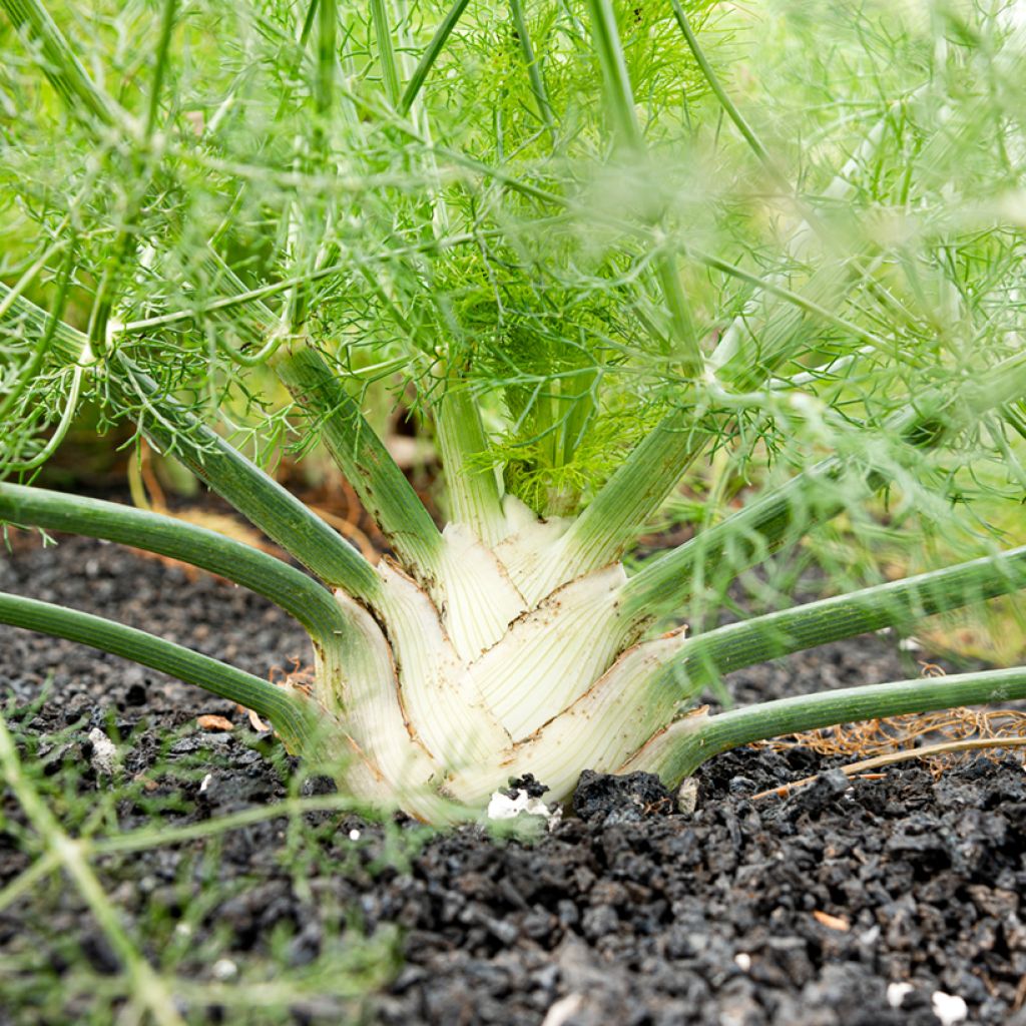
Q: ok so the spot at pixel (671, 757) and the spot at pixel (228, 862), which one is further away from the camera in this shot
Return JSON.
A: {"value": "spot at pixel (671, 757)"}
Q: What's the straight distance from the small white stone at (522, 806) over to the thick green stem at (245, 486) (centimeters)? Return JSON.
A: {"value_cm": 10.3}
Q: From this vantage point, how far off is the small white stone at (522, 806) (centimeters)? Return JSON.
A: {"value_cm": 41.6}
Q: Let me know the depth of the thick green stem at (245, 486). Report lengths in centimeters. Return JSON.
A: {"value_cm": 42.2}
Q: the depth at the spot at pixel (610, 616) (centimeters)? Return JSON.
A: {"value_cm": 43.7}
